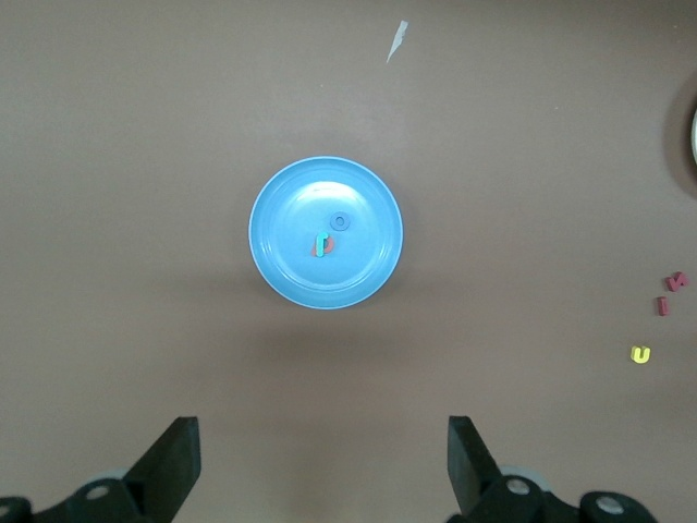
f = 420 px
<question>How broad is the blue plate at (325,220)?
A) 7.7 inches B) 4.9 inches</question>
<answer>A) 7.7 inches</answer>
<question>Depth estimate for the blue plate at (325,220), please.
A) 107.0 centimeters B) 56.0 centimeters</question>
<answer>B) 56.0 centimeters</answer>
